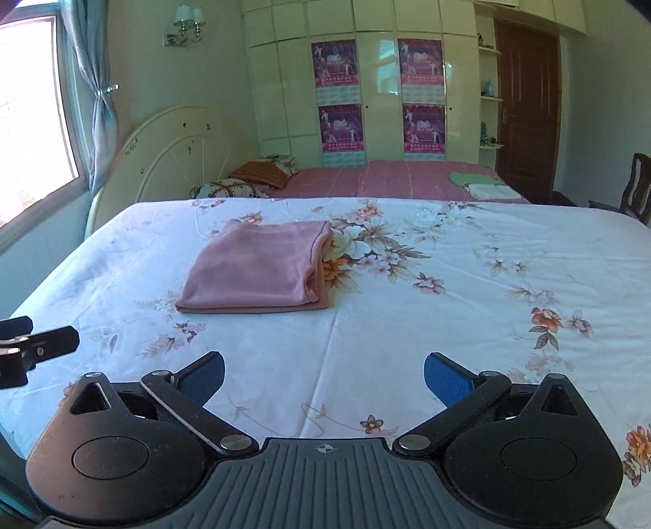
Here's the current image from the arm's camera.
point (x=507, y=235) camera distance (mm): 572
sensor-to-point (x=316, y=366) distance (mm): 361
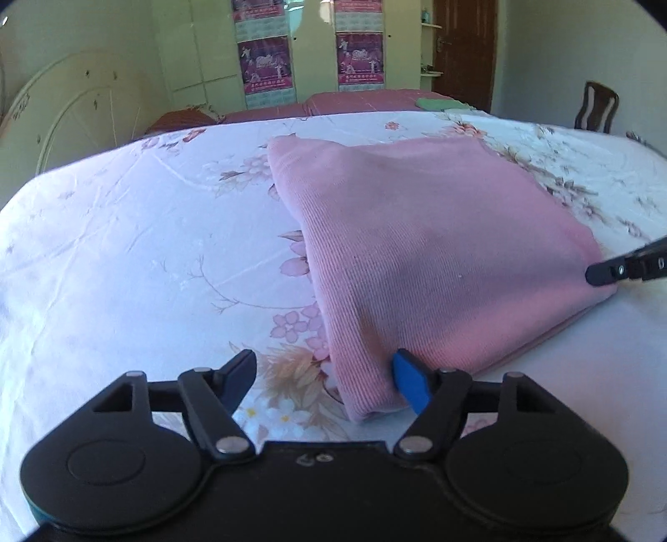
point (x=497, y=396) camera distance (mm): 85
sensor-to-point (x=319, y=221) distance (mm): 186
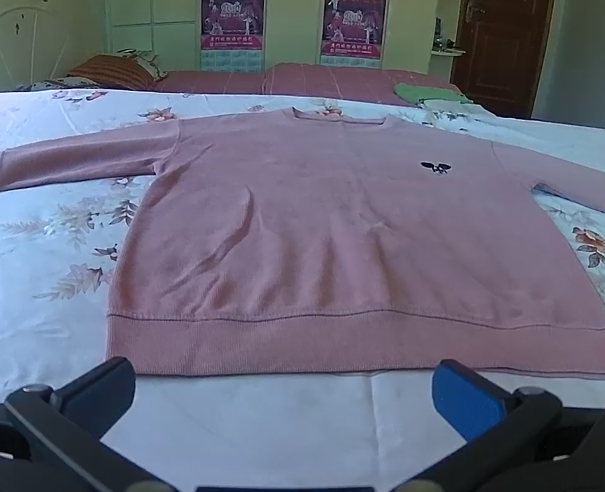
point (x=303, y=228) camera distance (mm): 469
sensor-to-point (x=509, y=121) distance (mm): 853
